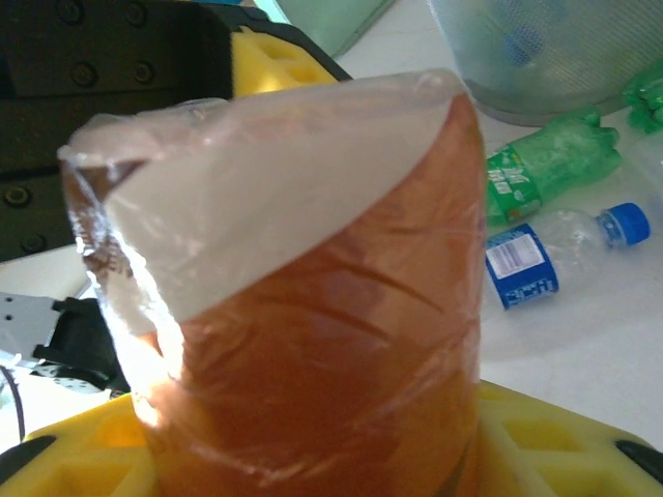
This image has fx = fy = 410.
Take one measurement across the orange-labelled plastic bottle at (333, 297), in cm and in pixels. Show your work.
True span: about 5.6 cm
Endpoints: (109, 328), (482, 278)
Apparent span = sqrt((482 - 109)^2 + (328 - 278)^2) = 376 px
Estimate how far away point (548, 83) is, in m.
0.351
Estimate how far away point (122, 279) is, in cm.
5.5
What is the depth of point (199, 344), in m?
0.052
